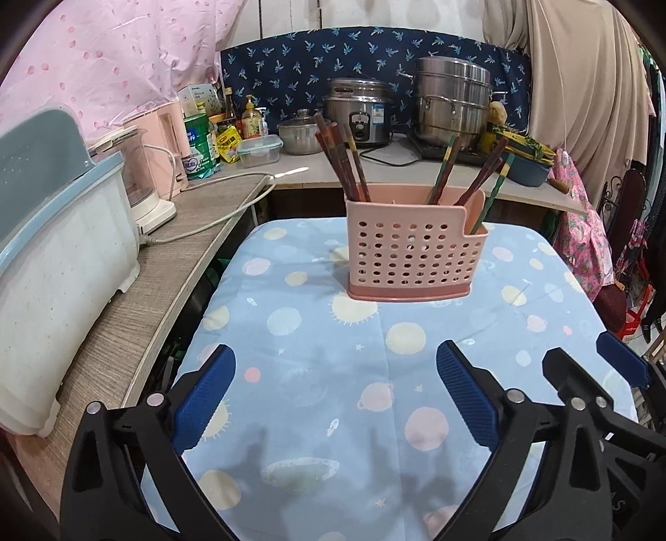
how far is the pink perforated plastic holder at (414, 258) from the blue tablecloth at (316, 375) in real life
17.9 centimeters.

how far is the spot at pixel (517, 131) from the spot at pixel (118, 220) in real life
134.4 centimeters.

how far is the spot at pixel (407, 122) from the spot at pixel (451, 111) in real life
43.4 centimeters.

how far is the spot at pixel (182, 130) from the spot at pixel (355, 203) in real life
49.6 centimeters.

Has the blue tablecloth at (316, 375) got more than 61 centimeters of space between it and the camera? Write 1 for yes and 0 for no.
0

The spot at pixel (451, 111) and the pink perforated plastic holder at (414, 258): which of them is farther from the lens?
The spot at pixel (451, 111).

